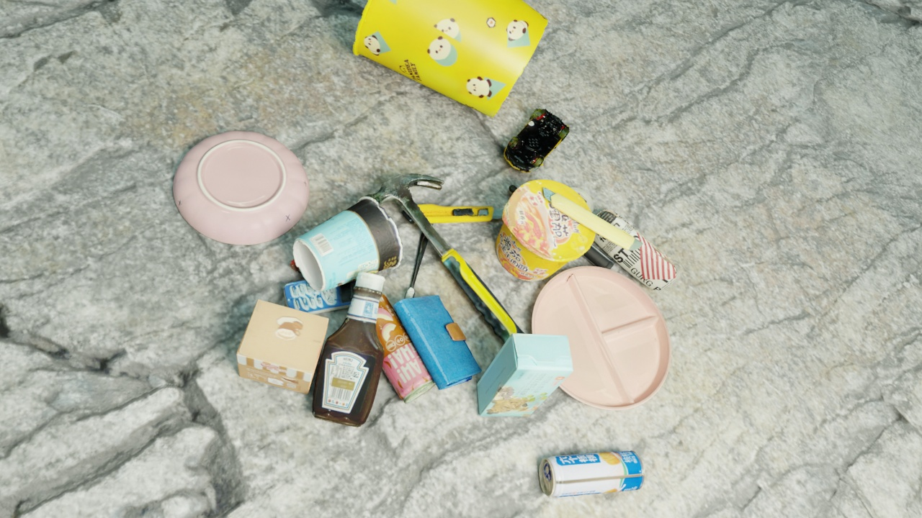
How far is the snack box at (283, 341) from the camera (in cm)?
84.4
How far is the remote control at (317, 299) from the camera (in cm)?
92.9
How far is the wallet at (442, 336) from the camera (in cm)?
91.0
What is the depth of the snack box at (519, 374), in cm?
86.7
